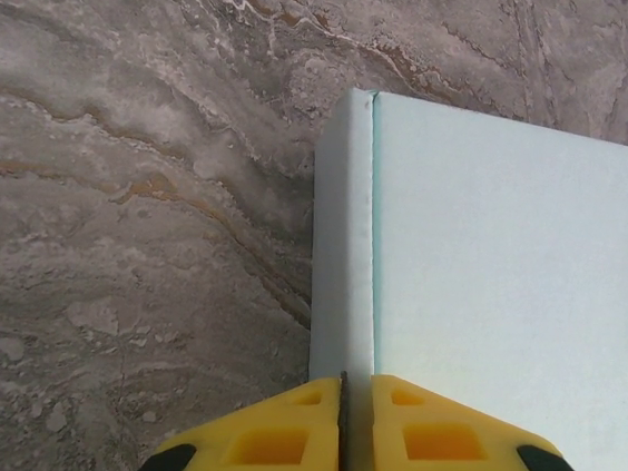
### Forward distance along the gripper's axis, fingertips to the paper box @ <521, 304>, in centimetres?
roughly 3 cm

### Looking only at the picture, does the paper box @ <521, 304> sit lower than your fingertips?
no

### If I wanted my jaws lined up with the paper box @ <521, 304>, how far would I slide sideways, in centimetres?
4 cm right

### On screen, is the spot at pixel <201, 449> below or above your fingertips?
below

